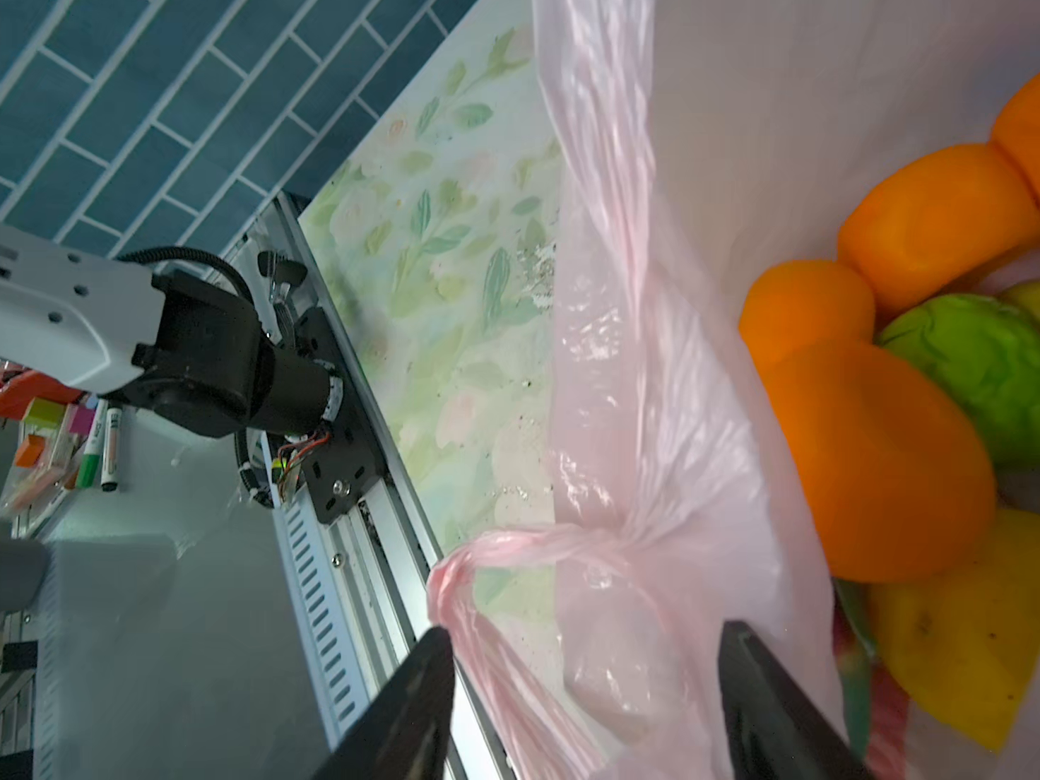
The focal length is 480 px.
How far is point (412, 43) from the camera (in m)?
0.561
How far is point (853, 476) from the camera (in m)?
0.135
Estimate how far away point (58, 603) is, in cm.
54.4
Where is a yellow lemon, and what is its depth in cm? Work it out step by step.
Position in the image: (952, 637)
Opposite edges: (917, 705), (1005, 508)
Apparent span = sqrt((1005 - 917)^2 + (705 - 508)^2) = 216 px
Physical span: about 7.1 cm
Distance from the camera = focal length * physical span / apparent span = 480 * 7.1 / 216 = 15.8 cm
